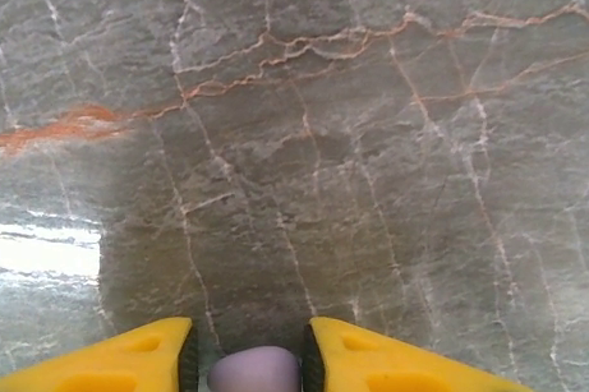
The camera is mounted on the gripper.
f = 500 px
[request] From this vantage point, how far off is the lilac earbud at (262, 386) (inches)? Digits only.
[reply] 3.5
